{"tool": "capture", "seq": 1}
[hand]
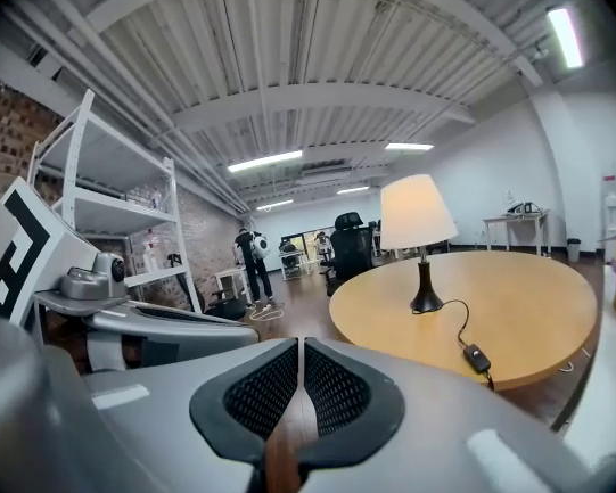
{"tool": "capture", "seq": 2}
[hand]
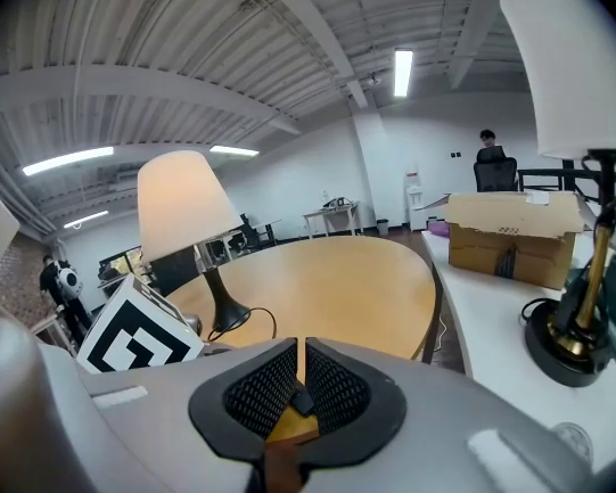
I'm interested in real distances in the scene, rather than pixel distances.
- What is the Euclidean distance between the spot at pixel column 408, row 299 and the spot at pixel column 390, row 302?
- about 0.04 metres
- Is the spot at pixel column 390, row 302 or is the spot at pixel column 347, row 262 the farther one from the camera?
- the spot at pixel column 347, row 262
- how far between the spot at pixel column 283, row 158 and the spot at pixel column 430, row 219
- about 3.76 metres
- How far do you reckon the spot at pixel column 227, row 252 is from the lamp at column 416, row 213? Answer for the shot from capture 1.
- about 4.29 metres
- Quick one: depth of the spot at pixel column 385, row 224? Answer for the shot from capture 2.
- about 3.40 metres
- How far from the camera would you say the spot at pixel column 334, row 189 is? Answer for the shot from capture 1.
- about 5.36 metres
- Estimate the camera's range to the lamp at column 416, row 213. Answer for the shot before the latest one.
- about 0.37 metres
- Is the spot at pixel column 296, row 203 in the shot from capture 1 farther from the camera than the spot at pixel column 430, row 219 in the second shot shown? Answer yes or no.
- yes
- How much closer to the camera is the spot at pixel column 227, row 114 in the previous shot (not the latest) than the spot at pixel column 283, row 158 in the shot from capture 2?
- 2.53 metres
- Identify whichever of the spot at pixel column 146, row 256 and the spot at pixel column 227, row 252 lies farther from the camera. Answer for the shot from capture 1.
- the spot at pixel column 227, row 252
